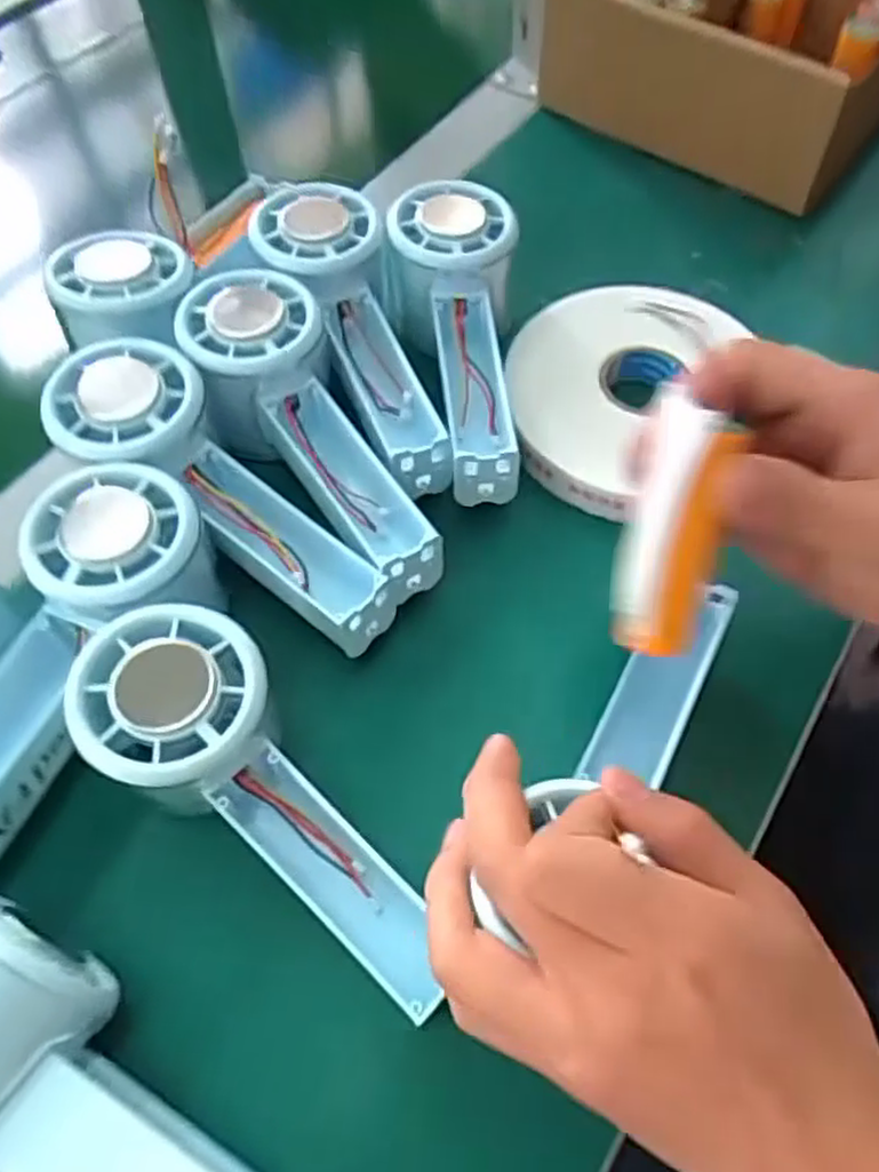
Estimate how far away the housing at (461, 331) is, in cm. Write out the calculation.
Edge pixels: (457, 180), (461, 506)
Real size ≈ 14.3 cm
Size in the image = sqrt((461 - 457)^2 + (506 - 180)^2) = 326 px
Focal length ≈ 810 px
Depth = focal length * real size / size in the image = 810 * 14.3 / 326 = 35.5 cm
